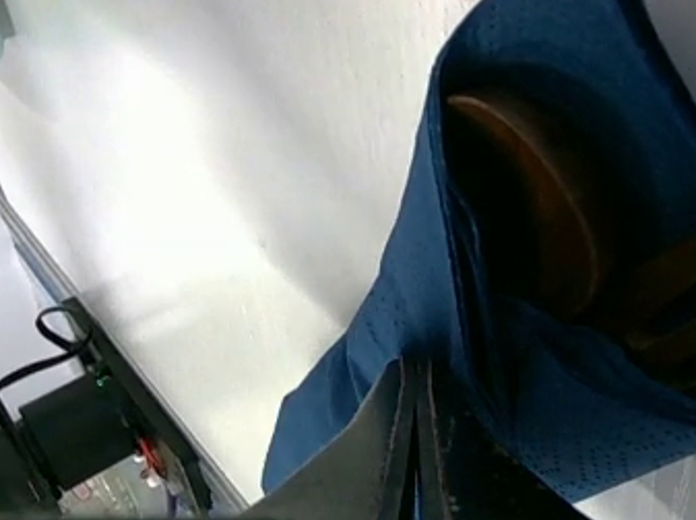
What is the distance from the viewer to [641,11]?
8.7cm

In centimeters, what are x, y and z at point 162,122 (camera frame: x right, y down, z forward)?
(-5.8, -4.4, 26.0)

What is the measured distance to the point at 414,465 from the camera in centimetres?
9.5

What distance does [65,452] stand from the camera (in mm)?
507

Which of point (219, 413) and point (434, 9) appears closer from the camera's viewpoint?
point (434, 9)

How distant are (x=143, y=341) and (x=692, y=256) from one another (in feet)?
1.281

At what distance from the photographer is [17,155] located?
0.531m

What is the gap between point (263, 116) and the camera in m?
0.194

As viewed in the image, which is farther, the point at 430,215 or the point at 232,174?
the point at 232,174

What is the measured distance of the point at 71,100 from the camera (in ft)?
1.130

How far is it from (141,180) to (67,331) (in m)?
0.330

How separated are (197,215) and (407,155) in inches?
5.51

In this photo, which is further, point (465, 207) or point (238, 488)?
point (238, 488)

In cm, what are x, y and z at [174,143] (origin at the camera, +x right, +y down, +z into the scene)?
(-5.4, -3.7, 26.0)

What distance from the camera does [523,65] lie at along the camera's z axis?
0.104 metres

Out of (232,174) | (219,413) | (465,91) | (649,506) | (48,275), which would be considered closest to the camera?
(465,91)

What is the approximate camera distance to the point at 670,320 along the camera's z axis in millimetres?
102

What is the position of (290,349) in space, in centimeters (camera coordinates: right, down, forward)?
(-1.7, 2.8, 25.8)

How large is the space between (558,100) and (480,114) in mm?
11

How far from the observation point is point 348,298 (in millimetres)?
204

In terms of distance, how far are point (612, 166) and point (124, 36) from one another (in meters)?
0.192

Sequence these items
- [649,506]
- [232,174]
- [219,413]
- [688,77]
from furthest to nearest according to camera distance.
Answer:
[219,413] > [232,174] > [649,506] > [688,77]

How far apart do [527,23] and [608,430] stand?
0.188 feet
